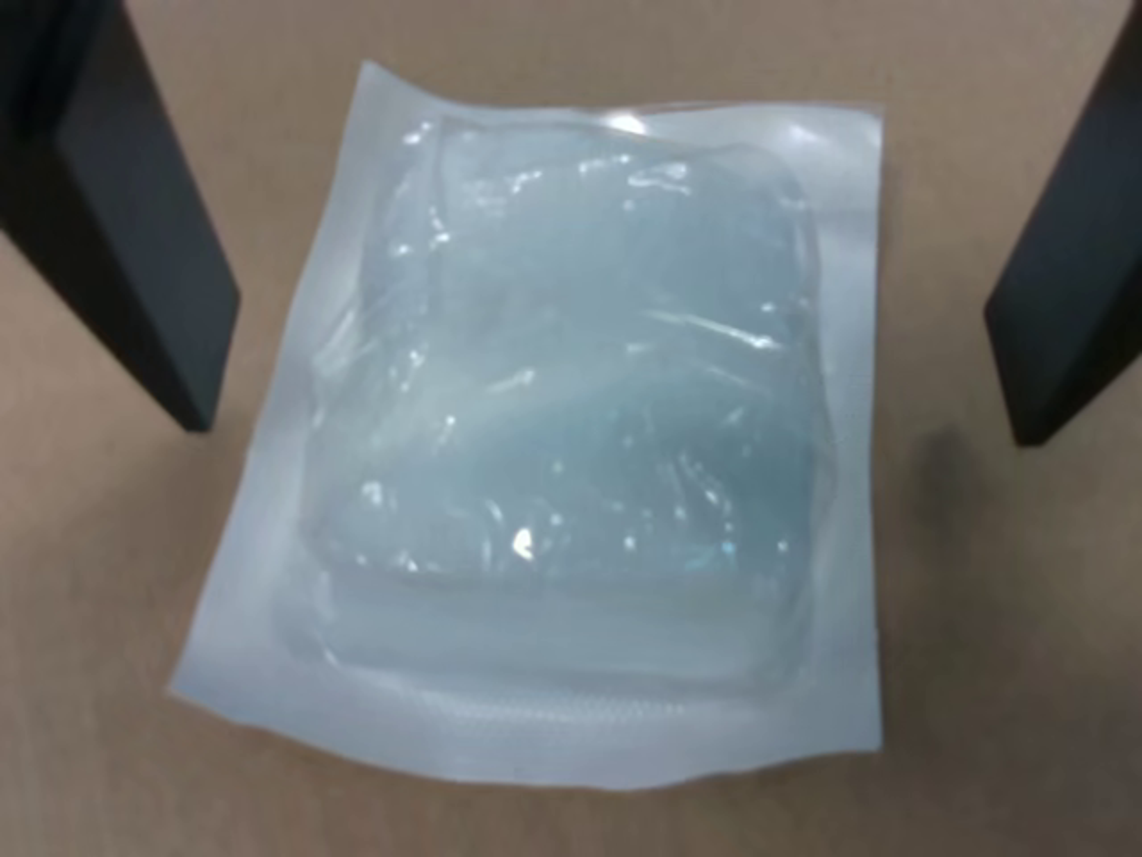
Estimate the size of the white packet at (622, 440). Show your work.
True span ~ 7.1 cm
Endpoints: (265, 408), (867, 463)
Span in the image = sqrt((867 - 265)**2 + (463 - 408)**2) = 605 px
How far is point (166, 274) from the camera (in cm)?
10.0
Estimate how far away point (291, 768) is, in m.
0.11
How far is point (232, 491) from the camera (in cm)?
12.7
